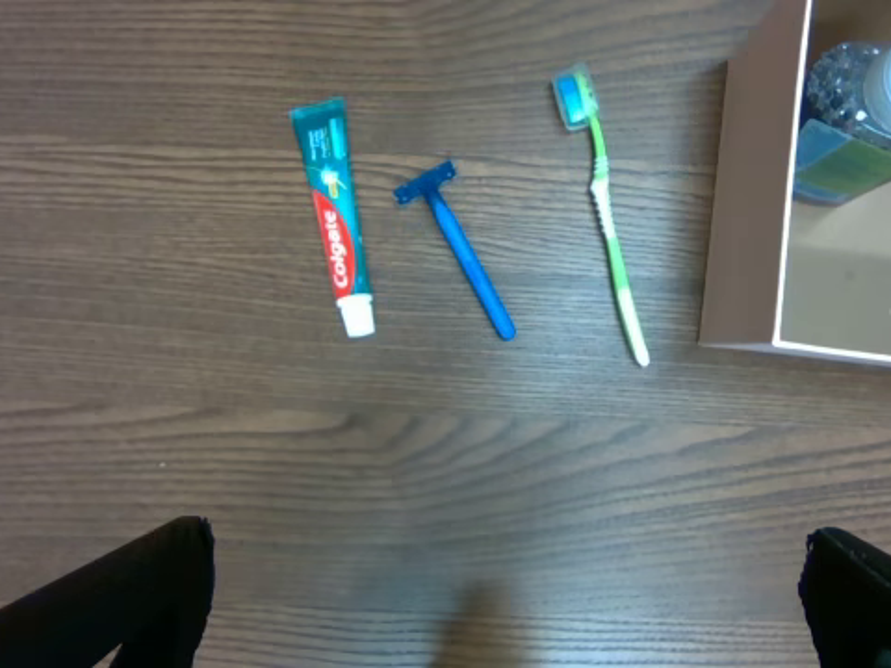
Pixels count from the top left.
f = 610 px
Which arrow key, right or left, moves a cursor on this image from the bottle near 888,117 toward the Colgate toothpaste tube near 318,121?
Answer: left
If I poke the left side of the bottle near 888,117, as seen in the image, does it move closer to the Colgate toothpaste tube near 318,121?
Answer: no
